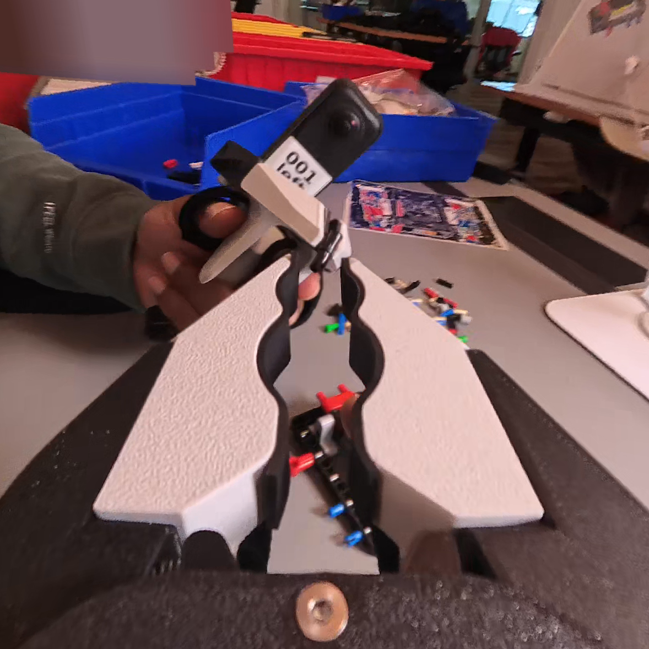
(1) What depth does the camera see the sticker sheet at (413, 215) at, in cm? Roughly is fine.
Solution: I'd estimate 59 cm.
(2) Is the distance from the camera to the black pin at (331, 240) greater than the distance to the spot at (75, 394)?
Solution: No
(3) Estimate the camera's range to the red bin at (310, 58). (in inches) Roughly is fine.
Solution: About 30 in.
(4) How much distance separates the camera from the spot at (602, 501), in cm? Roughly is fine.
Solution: It's 7 cm away.
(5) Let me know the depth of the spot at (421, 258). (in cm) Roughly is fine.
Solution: I'd estimate 49 cm.
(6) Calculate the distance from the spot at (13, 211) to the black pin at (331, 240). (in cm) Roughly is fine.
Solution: Somewhere around 27 cm.
